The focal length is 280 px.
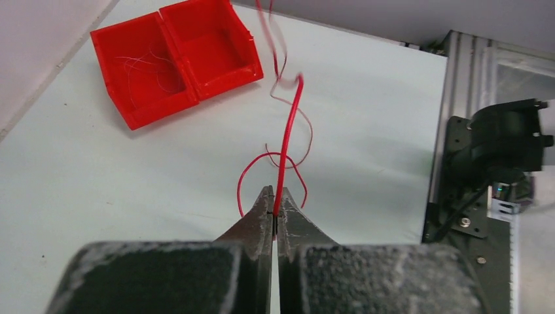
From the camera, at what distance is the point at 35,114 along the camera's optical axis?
50.4 centimetres

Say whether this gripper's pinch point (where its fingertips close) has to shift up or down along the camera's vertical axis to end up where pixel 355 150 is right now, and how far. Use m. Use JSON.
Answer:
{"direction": "up", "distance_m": 0.031}

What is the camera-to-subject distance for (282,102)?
0.51 meters

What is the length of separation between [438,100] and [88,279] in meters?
0.58

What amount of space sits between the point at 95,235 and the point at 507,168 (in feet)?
1.84

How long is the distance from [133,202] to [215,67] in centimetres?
28.3

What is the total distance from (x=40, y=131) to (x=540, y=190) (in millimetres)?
837

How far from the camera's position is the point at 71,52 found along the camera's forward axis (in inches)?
22.42

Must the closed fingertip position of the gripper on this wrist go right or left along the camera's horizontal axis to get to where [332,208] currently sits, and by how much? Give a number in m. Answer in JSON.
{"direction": "right", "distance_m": 0.083}

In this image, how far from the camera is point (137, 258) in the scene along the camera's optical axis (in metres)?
0.03

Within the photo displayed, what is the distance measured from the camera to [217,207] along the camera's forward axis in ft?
1.42

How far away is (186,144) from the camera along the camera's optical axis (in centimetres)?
47.7

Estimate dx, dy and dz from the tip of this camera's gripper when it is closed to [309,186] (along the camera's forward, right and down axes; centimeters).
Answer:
(29.6, 4.8, 2.7)

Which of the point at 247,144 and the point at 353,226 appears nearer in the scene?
the point at 353,226

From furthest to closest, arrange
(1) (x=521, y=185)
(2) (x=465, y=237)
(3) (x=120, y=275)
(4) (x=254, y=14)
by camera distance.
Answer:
(4) (x=254, y=14) → (1) (x=521, y=185) → (2) (x=465, y=237) → (3) (x=120, y=275)

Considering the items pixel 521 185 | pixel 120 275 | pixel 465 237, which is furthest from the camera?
pixel 521 185

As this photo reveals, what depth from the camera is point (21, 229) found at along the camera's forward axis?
0.42 meters

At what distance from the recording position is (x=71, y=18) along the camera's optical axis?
563 mm

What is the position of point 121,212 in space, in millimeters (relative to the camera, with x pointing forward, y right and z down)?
(430, -243, 86)

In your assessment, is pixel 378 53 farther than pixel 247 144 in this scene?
Yes

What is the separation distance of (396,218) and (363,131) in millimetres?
152

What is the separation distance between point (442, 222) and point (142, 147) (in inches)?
19.30

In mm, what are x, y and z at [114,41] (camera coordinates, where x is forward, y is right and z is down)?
(482, -285, -200)

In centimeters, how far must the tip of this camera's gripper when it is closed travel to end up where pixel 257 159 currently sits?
31.8

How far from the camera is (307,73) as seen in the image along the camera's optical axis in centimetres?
53.6

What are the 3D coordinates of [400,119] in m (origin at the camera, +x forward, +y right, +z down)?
(0.494, 0.214, -0.067)

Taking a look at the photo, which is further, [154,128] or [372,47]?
[372,47]
